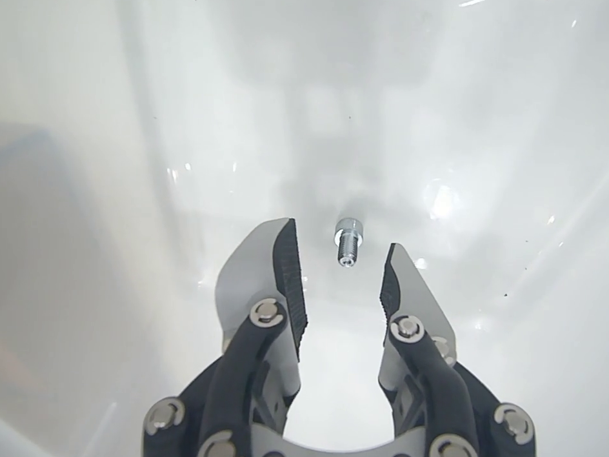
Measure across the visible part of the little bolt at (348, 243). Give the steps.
True size ≈ 2.2 cm
Edges: (348, 217), (348, 267)
Size in the image = 267 - 217 = 50 px
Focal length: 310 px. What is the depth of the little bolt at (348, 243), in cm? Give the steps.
Distance = focal length × true size / size in the image = 310 × 2.2 / 50 = 13.6 cm
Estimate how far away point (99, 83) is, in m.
0.10
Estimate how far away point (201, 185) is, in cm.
13.0
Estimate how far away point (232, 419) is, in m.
0.06
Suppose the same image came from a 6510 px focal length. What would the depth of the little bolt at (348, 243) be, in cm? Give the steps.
Distance = focal length × true size / size in the image = 6510 × 2.2 / 50 = 286.4 cm
